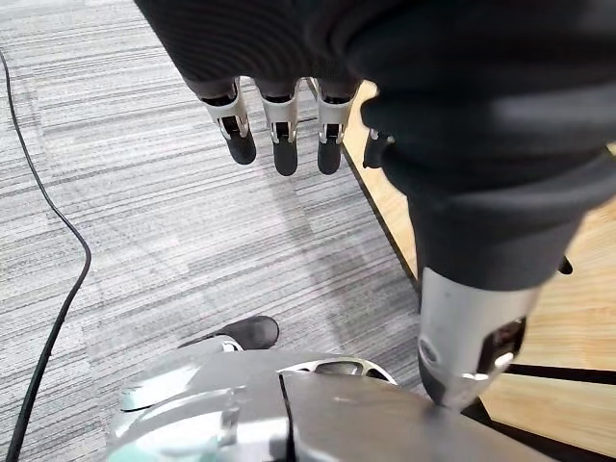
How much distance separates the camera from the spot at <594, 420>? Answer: The spot at <594, 420> sits about 38.3 cm away.
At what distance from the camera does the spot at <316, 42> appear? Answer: 6.0 cm or so.
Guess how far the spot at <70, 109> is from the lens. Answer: I'd say 64.9 cm.
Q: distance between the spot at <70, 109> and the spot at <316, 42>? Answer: roughly 84.1 cm
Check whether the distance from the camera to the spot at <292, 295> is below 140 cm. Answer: yes
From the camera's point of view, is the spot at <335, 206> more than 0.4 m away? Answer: yes
